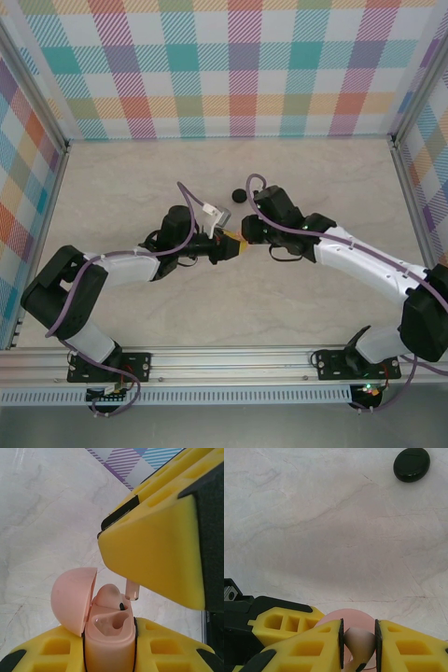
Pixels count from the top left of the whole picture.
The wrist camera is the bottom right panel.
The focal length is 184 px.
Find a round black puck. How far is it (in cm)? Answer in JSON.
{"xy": [412, 464], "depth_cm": 24.6}
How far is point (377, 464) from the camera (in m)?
0.288
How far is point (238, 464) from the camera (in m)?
0.425
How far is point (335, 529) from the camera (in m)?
0.293
